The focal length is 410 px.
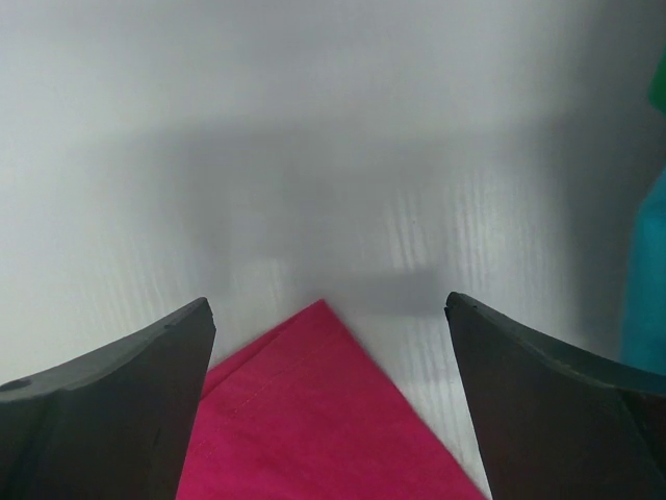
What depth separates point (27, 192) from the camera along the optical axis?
0.19 meters

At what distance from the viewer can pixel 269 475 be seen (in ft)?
0.65

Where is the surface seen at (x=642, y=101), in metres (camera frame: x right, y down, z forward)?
(0.116, -0.058, 0.152)

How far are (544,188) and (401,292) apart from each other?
70mm

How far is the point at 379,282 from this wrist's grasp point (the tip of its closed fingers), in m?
0.03

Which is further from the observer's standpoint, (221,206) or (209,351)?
(221,206)

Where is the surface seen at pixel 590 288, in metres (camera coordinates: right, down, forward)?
(0.105, 0.013, 0.166)

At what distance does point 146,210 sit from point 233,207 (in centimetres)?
4.1

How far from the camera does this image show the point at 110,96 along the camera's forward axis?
17.5cm

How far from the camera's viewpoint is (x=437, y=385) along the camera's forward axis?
178 millimetres

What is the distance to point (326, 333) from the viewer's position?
0.18m

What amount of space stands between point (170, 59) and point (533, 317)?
0.606ft

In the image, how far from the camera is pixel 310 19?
15.9 cm

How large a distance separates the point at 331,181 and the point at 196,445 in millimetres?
140

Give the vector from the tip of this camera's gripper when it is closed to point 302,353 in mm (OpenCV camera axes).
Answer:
(-13, 27, 35)

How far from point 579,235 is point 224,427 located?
17.8cm

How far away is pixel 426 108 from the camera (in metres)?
0.16

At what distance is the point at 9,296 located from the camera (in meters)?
0.20

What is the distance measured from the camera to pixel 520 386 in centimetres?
9.3

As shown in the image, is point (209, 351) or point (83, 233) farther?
point (83, 233)

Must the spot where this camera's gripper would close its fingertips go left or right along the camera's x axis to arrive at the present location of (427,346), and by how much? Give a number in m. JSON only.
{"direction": "right", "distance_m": 0.041}

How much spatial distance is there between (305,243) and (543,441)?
0.12 metres

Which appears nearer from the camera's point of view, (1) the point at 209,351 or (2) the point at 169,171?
(1) the point at 209,351

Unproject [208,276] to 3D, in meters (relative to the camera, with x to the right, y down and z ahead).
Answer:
(-0.057, 0.009, 0.185)

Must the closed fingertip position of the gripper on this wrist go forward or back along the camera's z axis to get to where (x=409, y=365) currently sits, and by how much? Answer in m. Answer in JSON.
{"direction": "forward", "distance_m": 0.028}
